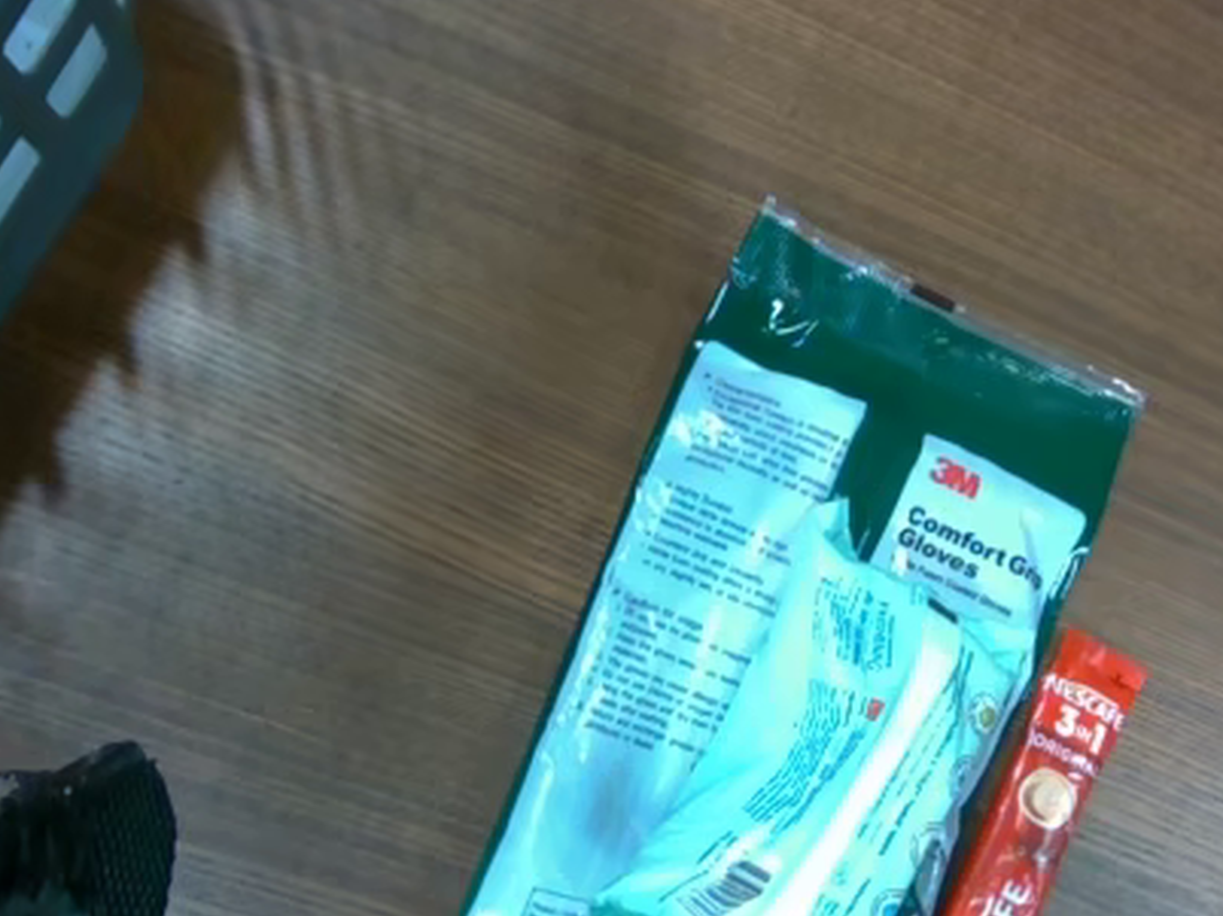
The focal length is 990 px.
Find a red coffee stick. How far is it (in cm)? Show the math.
Location: (1087, 689)
Edge pixels: (990, 810), (1066, 843)
Span in pixels = sqrt((1066 - 990)^2 + (843 - 810)^2) = 83 px
Real span: about 2.6 cm
Distance = focal length * real span / span in pixels = 990 * 2.6 / 83 = 31.0 cm
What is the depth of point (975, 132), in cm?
33.2
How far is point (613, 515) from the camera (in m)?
0.292
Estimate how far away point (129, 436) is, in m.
0.268
